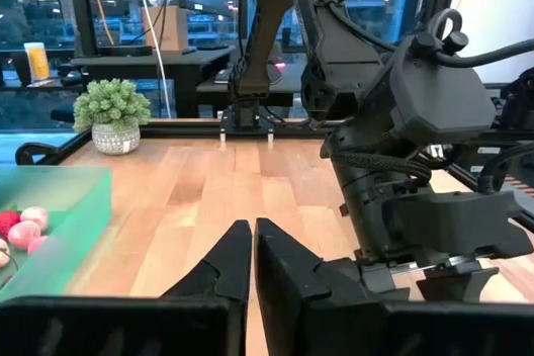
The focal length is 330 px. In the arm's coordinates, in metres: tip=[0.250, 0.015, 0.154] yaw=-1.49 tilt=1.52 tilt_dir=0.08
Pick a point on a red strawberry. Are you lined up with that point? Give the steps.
Red strawberry: pixel (7, 218)
Spot straight below the gripper: below the picture
Gap right in the picture ≈ -0.276 m
Gap up in the picture ≈ 0.254 m
Picture right, in the arm's axes = (cos(yaw), sin(yaw)) = (cos(-1.49), sin(-1.49)) = (0.081, -0.997)
Picture up, in the arm's axes = (-sin(yaw), cos(yaw)) = (0.997, 0.081)
Move = gap right * picture right + gap up * picture up = -0.276 * (0.081, -0.997) + 0.254 * (0.997, 0.081) = (0.231, 0.296) m
New position = tip + move = (0.250, 0.015) + (0.231, 0.296) = (0.481, 0.311) m
Distance to move = sqrt(0.231^2 + 0.296^2) = 0.375 m
Lined up (within 0.02 m)? 0.375 >= 0.02, so no
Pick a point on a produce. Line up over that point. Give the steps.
Produce: pixel (35, 214)
Spot straight below the gripper: below the picture
Gap right in the picture ≈ -0.245 m
Gap up in the picture ≈ 0.261 m
Picture right, in the arm's axes = (cos(yaw), sin(yaw)) = (cos(-1.49), sin(-1.49)) = (0.081, -0.997)
Picture up, in the arm's axes = (-sin(yaw), cos(yaw)) = (0.997, 0.081)
Move = gap right * picture right + gap up * picture up = -0.245 * (0.081, -0.997) + 0.261 * (0.997, 0.081) = (0.240, 0.265) m
New position = tip + move = (0.250, 0.015) + (0.240, 0.265) = (0.490, 0.280) m
Distance to move = sqrt(0.240^2 + 0.265^2) = 0.358 m
Already lined up (within 0.02 m)? 0.358 >= 0.02, so no
